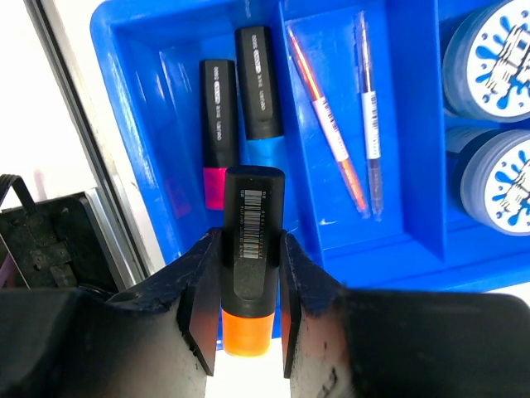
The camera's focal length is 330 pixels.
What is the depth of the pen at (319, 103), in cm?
24.4
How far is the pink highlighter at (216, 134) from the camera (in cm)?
23.6
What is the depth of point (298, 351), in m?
0.061
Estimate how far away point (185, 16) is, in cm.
15.7
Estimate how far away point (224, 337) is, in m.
0.166
